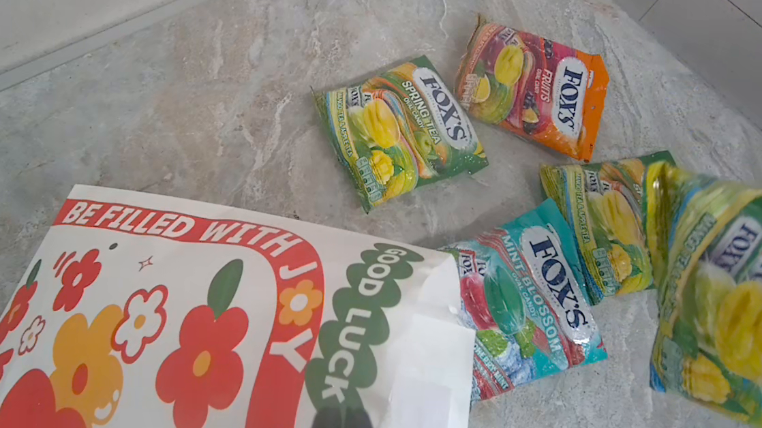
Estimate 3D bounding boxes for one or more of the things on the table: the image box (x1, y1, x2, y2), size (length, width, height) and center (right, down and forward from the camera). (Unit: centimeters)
red orange candy bag: [456, 16, 608, 162]; [16.1, 12.2, 3.8]; [16.7, -13.4, 51.5] cm

